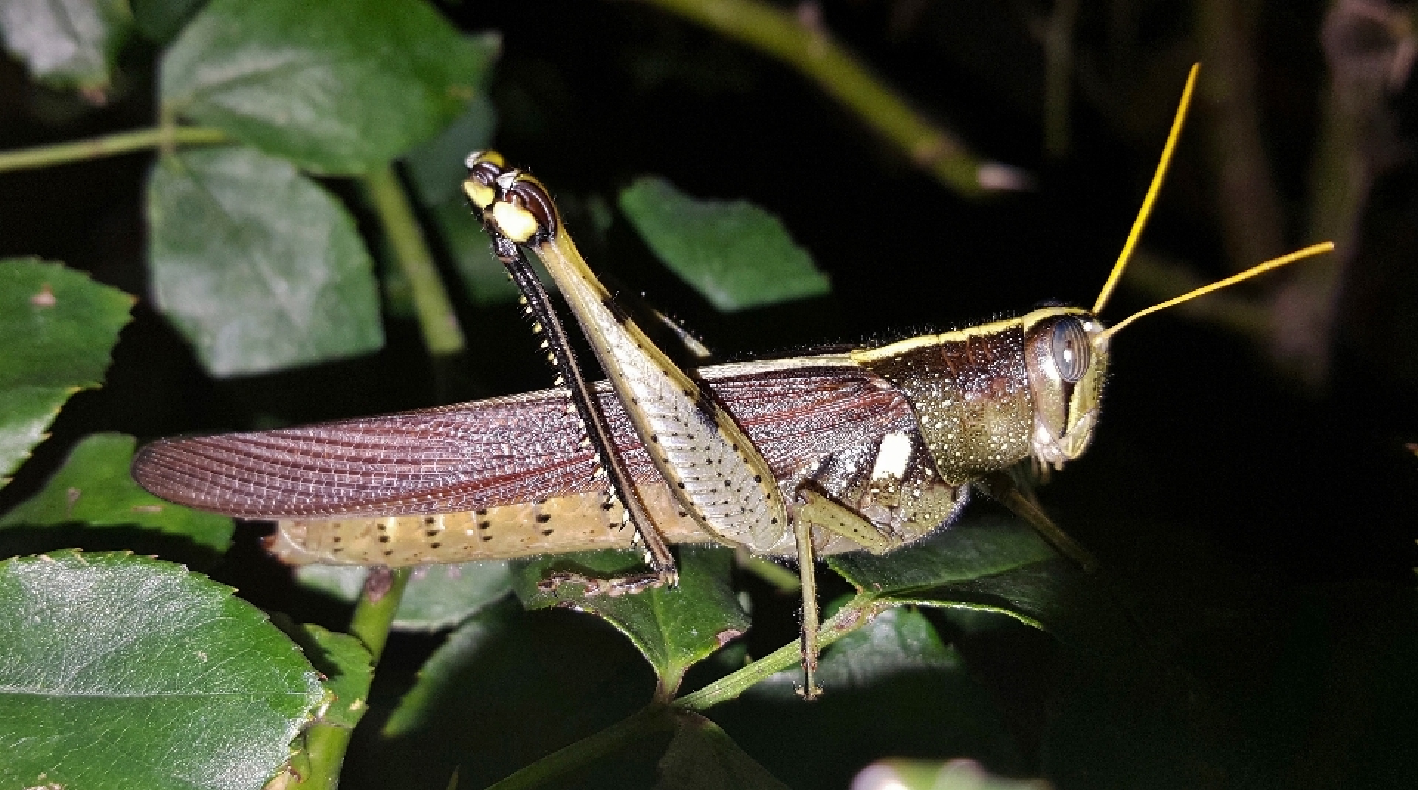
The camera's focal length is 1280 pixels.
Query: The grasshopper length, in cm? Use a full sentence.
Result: In the real world, the longest dimension of the grasshopper is about 7.5 cm.
